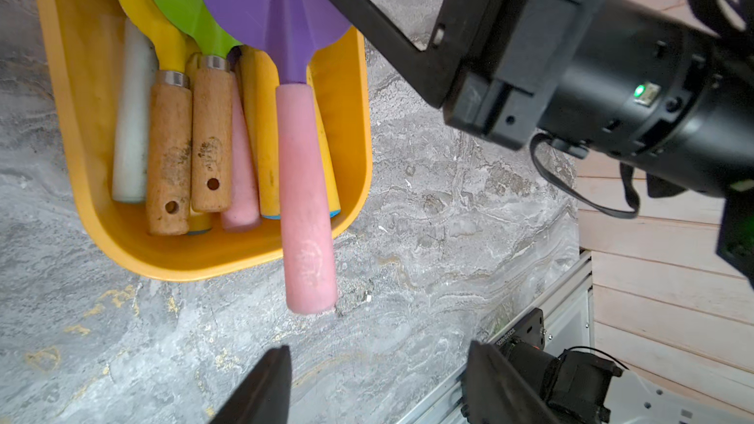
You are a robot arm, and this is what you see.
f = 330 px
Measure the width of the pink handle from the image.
2.1 cm
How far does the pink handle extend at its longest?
9.9 cm
